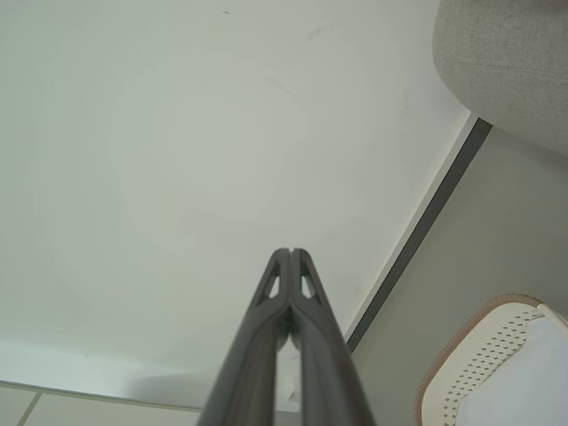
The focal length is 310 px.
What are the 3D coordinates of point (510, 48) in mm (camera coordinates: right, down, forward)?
(181, -132, 241)

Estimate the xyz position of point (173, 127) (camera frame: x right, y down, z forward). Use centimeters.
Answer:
(-22.4, -17.2, 64.2)

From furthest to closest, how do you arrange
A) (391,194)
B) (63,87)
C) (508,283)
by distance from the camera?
(391,194) → (63,87) → (508,283)

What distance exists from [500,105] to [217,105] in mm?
489

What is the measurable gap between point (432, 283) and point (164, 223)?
2.187 feet

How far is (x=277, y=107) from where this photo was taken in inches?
24.86

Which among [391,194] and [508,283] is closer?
[508,283]

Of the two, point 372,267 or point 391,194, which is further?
point 372,267

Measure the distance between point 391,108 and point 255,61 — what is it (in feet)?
0.94

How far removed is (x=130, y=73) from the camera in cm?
59.2

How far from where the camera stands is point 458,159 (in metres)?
0.68

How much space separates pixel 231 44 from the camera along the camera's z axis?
0.58 metres

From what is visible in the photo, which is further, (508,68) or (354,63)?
(354,63)

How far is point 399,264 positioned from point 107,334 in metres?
0.89

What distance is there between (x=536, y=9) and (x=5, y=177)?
35.69 inches

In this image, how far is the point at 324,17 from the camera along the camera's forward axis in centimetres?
56.1

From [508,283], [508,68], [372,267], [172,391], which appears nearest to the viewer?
[508,68]

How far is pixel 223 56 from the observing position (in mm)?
586

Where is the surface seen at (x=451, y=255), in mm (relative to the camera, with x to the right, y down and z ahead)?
(388, 97, 685)

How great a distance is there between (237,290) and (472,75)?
2.381 feet

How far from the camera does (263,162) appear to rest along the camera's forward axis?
683 millimetres

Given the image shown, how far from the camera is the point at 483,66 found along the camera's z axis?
0.920 ft

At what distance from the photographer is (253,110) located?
632mm
